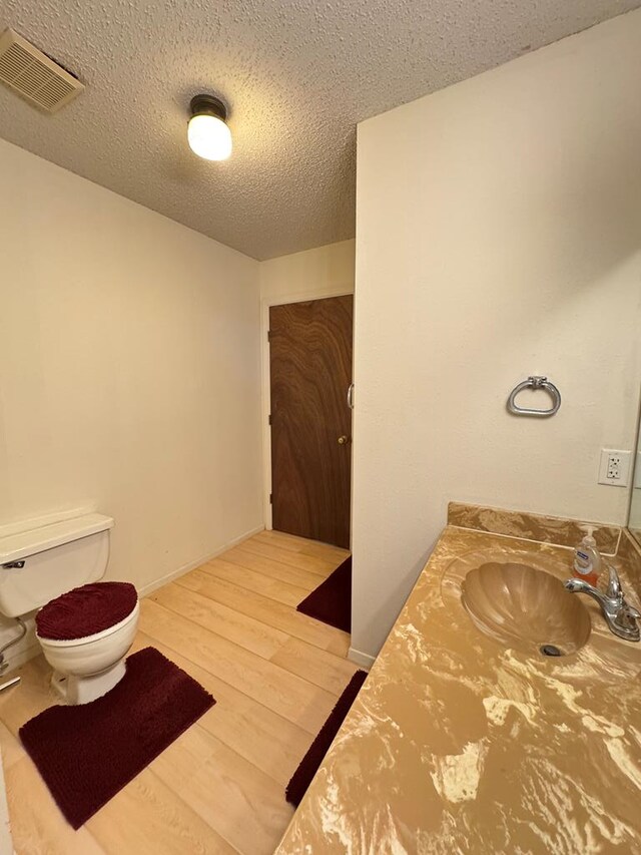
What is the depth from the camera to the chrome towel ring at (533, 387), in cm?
114.8
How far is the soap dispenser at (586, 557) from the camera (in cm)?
95.8
